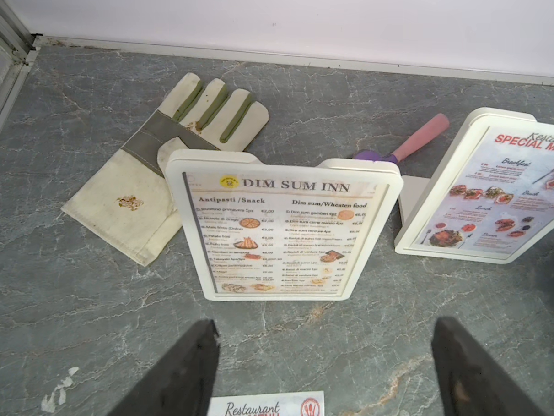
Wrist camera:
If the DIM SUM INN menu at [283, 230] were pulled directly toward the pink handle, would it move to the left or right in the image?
Right
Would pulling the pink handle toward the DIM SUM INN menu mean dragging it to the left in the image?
Yes
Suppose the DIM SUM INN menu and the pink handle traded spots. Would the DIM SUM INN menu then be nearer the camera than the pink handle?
No
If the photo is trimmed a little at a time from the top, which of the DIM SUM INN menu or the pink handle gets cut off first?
The pink handle
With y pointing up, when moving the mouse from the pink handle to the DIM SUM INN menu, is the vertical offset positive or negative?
Negative
